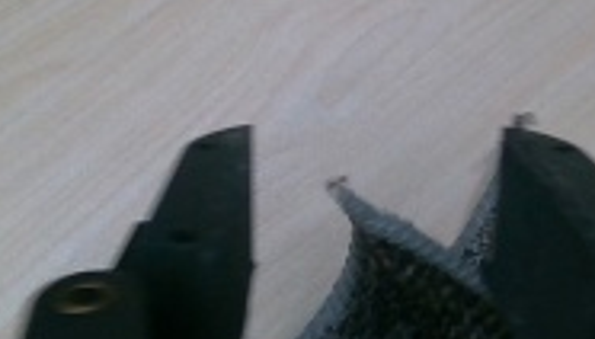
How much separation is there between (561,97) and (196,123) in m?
0.090

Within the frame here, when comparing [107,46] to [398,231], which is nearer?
[398,231]

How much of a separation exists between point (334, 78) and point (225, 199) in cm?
9.6

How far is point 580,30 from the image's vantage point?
17.2cm

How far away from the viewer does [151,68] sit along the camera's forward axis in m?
0.183

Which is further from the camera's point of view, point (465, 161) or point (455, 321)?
point (465, 161)

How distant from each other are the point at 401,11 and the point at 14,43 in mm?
105

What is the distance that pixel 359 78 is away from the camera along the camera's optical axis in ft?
0.574

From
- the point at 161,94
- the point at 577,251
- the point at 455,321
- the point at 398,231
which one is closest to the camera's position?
the point at 577,251

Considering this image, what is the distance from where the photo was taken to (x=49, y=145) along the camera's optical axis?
0.179 m

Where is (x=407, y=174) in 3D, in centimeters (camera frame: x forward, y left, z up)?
(16.5, -2.6, -0.1)

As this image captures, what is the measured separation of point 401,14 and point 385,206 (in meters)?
0.052

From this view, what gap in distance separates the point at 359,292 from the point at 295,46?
6.6cm

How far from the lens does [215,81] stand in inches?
7.07

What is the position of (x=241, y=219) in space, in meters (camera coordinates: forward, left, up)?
(0.085, 0.007, -0.006)

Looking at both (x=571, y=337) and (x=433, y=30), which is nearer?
(x=571, y=337)

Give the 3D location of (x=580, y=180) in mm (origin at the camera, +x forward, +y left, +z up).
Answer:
(88, -36, -1)

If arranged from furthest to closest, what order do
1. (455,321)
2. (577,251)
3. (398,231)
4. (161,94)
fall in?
(161,94) → (398,231) → (455,321) → (577,251)

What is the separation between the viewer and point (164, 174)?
0.172 m

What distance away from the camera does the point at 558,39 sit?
17.2 cm

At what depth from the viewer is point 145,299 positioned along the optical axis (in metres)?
0.074

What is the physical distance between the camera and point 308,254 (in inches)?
6.36

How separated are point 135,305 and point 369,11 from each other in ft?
0.425
